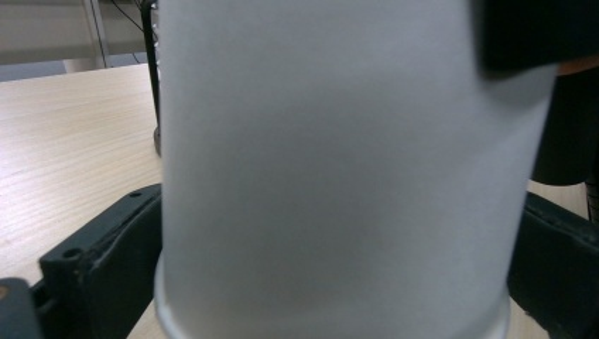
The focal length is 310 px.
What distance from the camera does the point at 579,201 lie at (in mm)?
296

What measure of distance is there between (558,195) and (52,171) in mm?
455

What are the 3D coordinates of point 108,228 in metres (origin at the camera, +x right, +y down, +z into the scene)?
(-0.041, 0.012, 0.065)

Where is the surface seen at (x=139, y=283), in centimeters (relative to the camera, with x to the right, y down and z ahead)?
(-3.7, 2.6, 7.0)

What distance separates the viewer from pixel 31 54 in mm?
1288

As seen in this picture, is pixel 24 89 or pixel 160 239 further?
pixel 24 89

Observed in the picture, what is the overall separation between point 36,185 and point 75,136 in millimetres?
77

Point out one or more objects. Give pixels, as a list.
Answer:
- cup [339, 175]

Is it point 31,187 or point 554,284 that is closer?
point 554,284

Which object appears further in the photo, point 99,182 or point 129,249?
point 99,182

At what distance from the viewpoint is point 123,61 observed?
1576mm

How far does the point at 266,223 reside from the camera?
0.177ft

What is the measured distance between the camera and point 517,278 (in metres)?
0.07

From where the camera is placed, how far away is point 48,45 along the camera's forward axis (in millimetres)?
1316

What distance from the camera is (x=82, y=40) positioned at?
1398 mm

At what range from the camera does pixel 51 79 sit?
39.4cm

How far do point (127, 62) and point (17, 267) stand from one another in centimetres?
172.7
